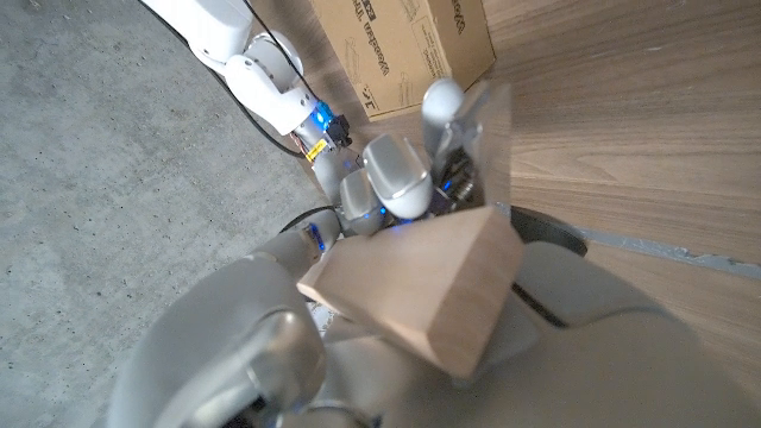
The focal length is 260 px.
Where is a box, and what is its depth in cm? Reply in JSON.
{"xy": [404, 42], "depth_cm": 24.0}
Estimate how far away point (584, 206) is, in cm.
29.9
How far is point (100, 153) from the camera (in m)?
0.60
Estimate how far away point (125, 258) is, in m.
0.66
